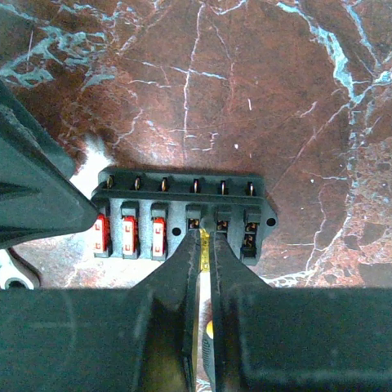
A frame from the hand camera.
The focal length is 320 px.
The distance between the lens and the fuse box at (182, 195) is 16.9 cm.
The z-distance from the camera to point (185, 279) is 8.8 cm.
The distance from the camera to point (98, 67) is 17.0 cm.
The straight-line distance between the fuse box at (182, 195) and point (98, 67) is 8.0 cm.
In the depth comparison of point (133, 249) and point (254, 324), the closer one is point (254, 324).
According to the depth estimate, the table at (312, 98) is 16.8 cm from the camera.
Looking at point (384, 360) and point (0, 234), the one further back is point (0, 234).
